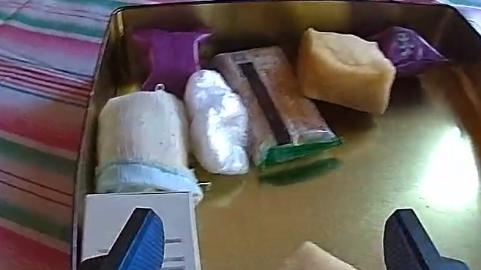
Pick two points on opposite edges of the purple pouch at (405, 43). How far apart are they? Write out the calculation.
Actual size ≈ 4.0 cm
Opposite edges: (394, 27), (424, 70)
Size in the image = √((424 − 394)² + (70 − 27)²) = 52 px
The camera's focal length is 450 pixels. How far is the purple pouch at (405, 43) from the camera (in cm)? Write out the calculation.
Depth = focal length × actual size / size in the image = 450 × 4.0 / 52 = 34.6 cm
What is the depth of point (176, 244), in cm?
18.1
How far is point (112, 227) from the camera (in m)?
0.181
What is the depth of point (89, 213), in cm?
18.4
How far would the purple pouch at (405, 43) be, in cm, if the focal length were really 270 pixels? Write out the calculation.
Depth = focal length × actual size / size in the image = 270 × 4.0 / 52 = 20.8 cm
